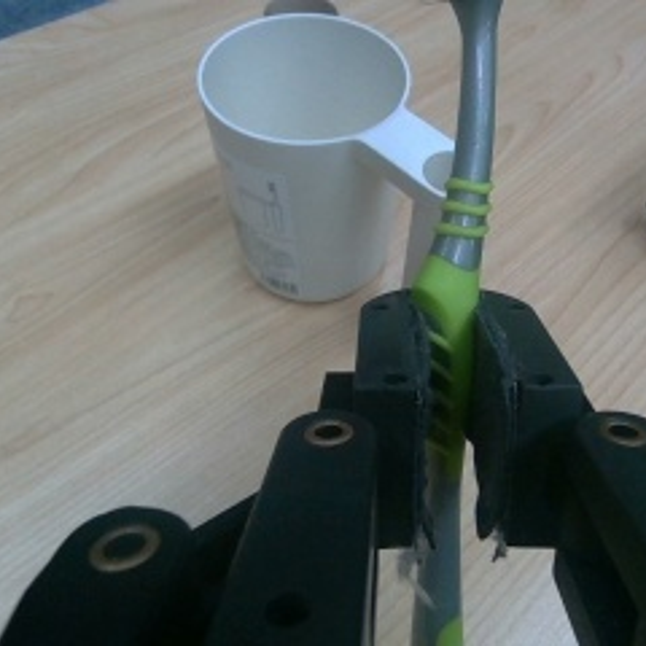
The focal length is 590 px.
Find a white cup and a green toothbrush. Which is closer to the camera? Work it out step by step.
White cup: pixel (297, 173), depth ≈ 19.7 cm
Green toothbrush: pixel (445, 289), depth ≈ 9.9 cm
Compare the depths: 9.9 < 19.7
Answer: green toothbrush
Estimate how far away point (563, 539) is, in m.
0.08
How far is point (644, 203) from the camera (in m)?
0.32
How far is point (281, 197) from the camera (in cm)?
20.8
